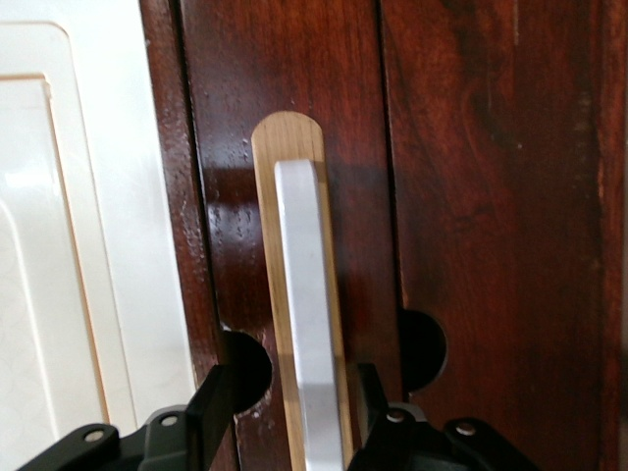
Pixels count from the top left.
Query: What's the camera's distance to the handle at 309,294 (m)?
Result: roughly 0.134 m
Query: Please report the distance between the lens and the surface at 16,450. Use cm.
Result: roughly 17.2 cm
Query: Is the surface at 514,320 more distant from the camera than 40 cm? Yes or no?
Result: no
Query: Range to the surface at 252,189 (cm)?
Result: roughly 15.7 cm
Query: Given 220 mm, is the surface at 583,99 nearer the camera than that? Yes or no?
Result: yes
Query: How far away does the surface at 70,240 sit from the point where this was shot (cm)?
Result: roughly 15.8 cm
